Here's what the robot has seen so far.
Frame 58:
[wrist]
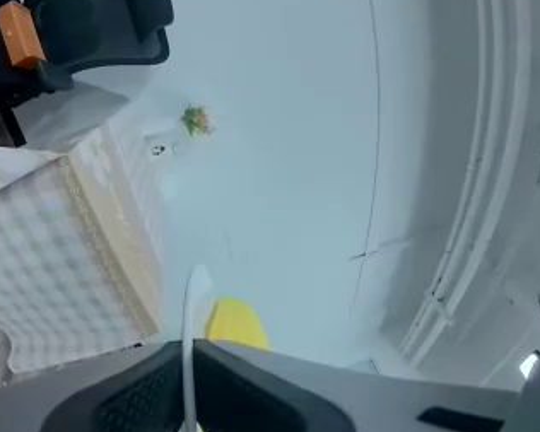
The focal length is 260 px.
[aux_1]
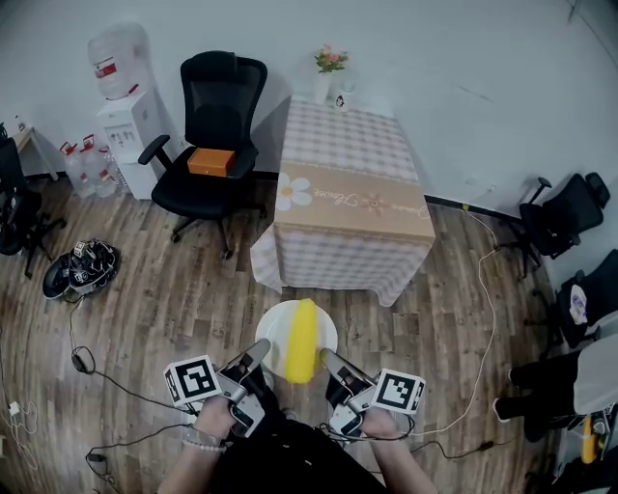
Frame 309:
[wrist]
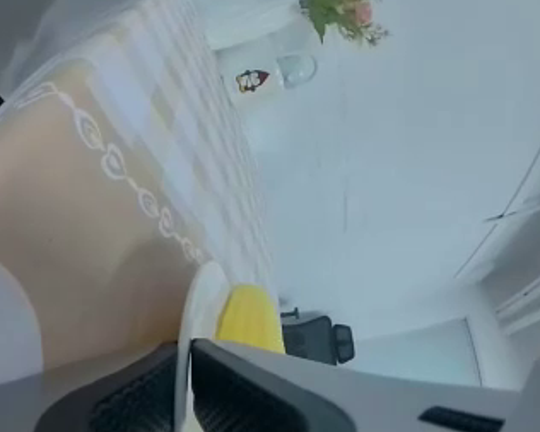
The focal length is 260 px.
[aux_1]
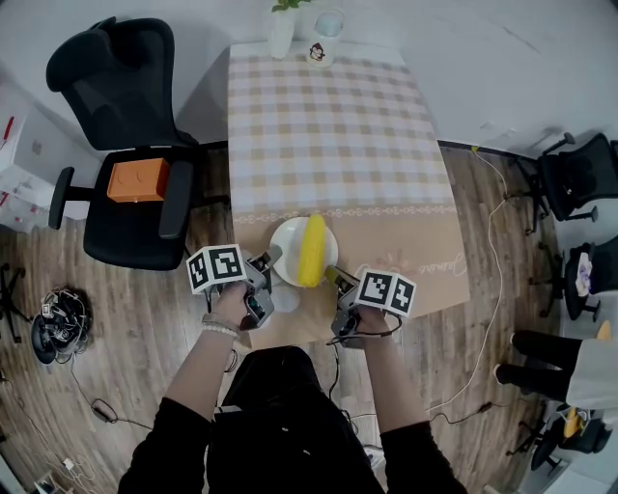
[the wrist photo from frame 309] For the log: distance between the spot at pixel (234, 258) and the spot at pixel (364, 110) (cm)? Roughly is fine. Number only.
78
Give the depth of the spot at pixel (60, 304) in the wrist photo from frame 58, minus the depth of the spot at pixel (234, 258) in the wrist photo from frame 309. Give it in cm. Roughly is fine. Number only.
29
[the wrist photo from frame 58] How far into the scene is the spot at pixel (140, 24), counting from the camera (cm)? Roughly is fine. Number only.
89
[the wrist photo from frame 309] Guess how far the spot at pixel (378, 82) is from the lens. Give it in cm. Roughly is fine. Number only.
78
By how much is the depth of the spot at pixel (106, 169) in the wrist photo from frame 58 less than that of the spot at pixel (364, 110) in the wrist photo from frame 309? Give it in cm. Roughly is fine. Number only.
27
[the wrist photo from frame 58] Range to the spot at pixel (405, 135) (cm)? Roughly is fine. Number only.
186
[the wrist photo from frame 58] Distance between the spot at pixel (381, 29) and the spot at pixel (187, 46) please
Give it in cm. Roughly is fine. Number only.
118
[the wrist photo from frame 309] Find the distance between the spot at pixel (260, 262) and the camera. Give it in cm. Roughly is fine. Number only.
46
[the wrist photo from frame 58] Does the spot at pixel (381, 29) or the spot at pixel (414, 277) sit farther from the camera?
spot at pixel (414, 277)
